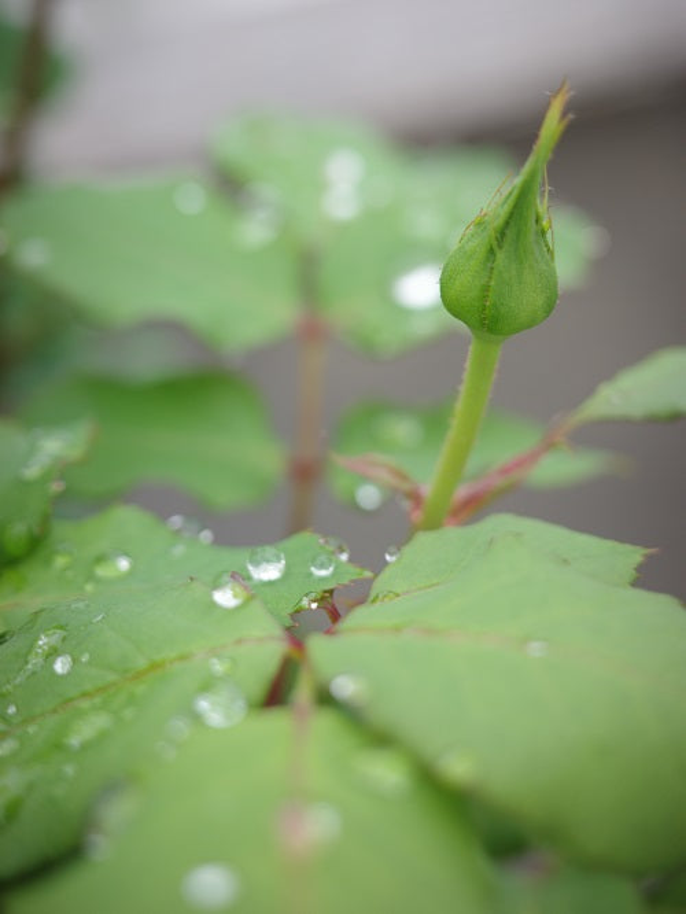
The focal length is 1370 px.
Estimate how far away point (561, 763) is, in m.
0.116
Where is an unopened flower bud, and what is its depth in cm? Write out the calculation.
Position in the image: (509, 250)
Opposite edges: (482, 335), (564, 83)
Size in the image = sqrt((564 - 482)^2 + (335 - 83)^2) = 265 px
Actual size: about 2.7 cm
Depth = focal length * actual size / size in the image = 1370 * 2.7 / 265 = 14.0 cm
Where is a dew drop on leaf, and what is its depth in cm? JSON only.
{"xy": [210, 887], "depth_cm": 10.9}
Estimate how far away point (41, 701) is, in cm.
13.4
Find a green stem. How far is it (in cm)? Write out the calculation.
Position in the image: (461, 428)
Opposite edges: (430, 529), (491, 338)
Size in the image = sqrt((491 - 430)^2 + (529 - 338)^2) = 201 px
Actual size: about 2.3 cm
Depth = focal length * actual size / size in the image = 1370 * 2.3 / 201 = 15.7 cm
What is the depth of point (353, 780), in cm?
11.7
